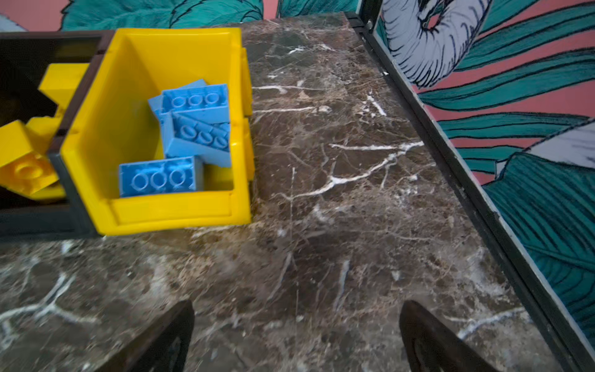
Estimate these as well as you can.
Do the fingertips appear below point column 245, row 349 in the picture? No.
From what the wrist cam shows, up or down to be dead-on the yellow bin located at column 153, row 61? Up.
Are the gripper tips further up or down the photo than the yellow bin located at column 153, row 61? Down.
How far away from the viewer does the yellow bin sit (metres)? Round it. Approximately 0.22 meters.
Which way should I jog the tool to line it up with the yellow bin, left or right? Left.
